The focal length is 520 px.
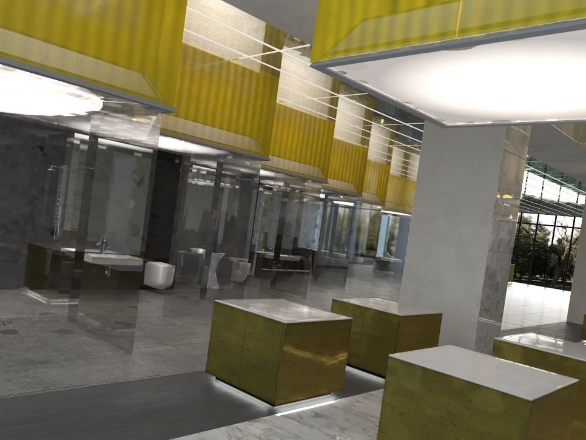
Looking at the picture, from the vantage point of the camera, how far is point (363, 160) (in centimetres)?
2251

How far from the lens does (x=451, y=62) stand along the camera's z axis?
5613mm

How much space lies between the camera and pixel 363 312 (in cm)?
937

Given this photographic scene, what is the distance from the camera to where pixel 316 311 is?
7897 mm

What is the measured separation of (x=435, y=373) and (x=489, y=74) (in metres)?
3.07

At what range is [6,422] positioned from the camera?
15.4ft

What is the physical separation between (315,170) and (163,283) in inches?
252

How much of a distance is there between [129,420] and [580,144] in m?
14.2

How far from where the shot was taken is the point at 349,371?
9.35 metres

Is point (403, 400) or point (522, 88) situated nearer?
point (403, 400)

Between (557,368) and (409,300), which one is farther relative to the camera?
(409,300)

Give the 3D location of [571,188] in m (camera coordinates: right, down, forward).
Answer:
(13.20, -1.52, 29.35)

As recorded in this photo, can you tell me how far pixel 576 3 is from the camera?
4.54 m

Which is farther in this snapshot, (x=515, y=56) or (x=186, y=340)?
(x=186, y=340)

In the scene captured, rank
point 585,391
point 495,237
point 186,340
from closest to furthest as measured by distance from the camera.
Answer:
point 585,391
point 186,340
point 495,237

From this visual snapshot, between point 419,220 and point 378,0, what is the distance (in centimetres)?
732

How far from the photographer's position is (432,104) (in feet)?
24.1

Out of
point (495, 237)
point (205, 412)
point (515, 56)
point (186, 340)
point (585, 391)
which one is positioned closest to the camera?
point (515, 56)

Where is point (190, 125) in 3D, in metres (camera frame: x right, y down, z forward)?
(-2.15, -2.03, 10.92)

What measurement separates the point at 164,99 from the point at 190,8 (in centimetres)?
238

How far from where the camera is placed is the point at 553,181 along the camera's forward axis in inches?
1075

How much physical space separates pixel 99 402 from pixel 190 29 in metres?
7.28

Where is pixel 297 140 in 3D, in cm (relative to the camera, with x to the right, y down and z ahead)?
(10, -244, 1641)
